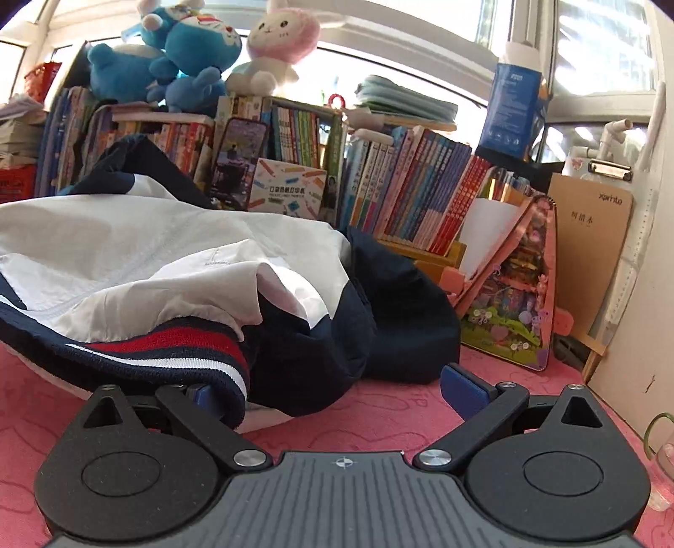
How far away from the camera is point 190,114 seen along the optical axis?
0.43 m

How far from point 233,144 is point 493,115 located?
495mm

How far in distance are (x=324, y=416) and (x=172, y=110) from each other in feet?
1.78

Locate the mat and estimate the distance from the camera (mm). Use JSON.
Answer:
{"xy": [421, 425], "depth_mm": 250}

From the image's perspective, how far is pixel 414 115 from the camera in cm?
54.5

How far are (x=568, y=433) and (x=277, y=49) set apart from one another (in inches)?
25.93

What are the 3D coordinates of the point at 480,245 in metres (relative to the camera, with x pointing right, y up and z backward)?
(0.240, 0.078, -0.517)

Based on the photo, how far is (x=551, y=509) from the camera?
35mm

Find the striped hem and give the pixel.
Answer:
(177, 341)

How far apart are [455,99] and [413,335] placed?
0.65m

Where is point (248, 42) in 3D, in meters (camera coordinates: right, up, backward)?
(-0.193, 0.499, -0.470)

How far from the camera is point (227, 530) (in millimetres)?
36

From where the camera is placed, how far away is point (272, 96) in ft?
1.58

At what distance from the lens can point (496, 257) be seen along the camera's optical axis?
38.9 cm

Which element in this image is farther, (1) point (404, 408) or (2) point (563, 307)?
(2) point (563, 307)

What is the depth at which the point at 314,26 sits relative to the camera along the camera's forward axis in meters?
0.45

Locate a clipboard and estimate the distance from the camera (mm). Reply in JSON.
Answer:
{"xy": [590, 253], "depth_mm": 413}

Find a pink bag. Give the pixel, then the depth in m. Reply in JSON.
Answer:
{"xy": [510, 295], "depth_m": 0.405}

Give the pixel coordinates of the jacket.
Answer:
[147, 253]

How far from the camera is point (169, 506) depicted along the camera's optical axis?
0.123 ft

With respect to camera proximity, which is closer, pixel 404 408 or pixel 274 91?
pixel 404 408

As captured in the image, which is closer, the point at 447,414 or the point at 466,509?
the point at 466,509
